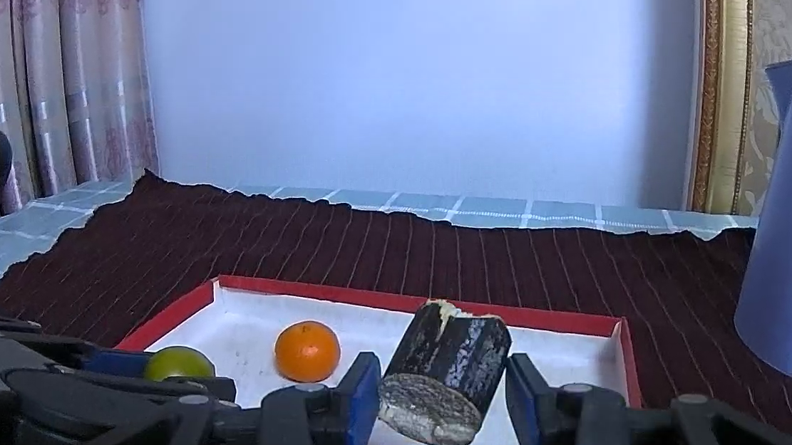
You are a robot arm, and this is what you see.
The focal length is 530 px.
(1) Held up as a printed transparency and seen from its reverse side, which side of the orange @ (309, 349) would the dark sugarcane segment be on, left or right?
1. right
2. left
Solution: 2.
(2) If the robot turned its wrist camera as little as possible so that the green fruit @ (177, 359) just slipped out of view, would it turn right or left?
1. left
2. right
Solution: 2.
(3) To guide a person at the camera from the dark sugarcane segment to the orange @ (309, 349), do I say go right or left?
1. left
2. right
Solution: 1.
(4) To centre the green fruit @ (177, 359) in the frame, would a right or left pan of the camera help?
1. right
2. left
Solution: 2.
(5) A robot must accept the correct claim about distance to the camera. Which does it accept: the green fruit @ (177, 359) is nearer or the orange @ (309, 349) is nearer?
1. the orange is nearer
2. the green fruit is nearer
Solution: 2.
